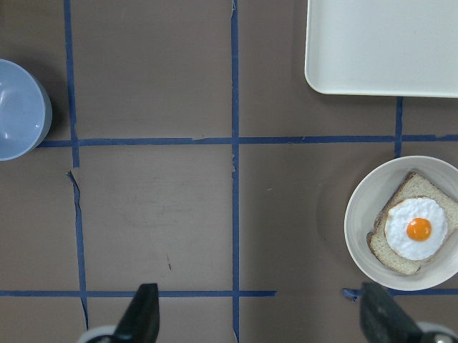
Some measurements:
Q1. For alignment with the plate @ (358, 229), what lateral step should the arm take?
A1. Right 6.9 inches

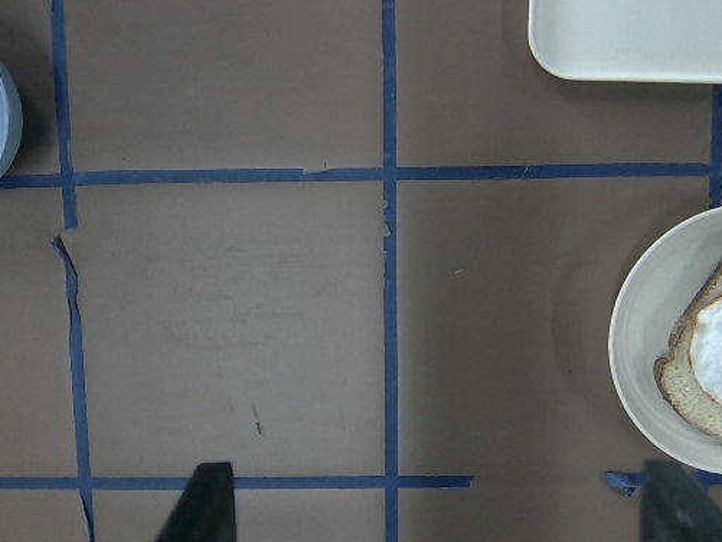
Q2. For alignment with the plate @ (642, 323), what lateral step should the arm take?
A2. Right 7.1 inches

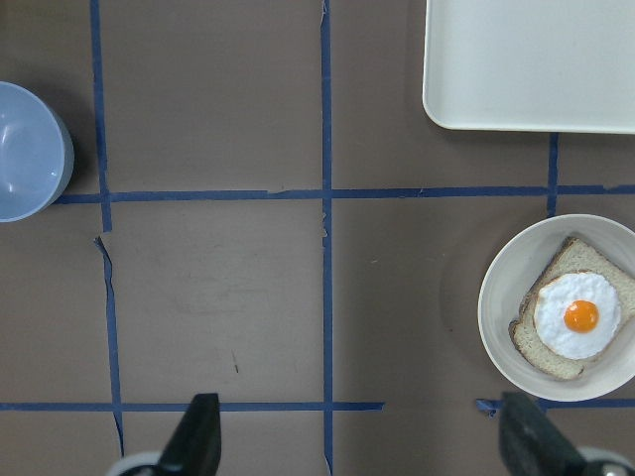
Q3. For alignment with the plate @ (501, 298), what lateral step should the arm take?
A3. Right 7.1 inches

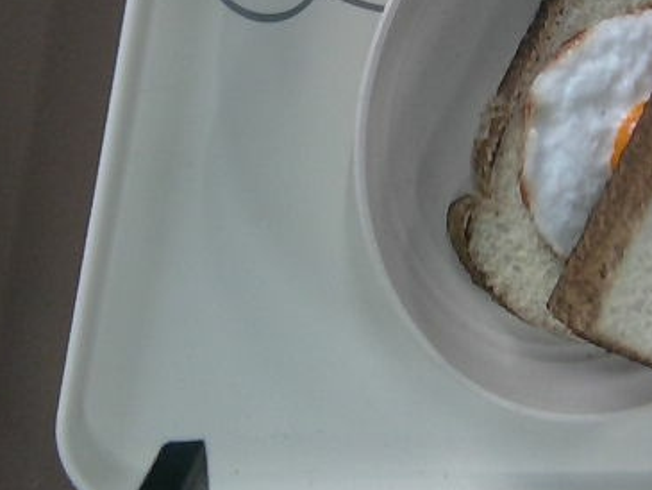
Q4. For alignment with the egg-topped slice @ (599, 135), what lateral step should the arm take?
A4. Right 2.0 inches

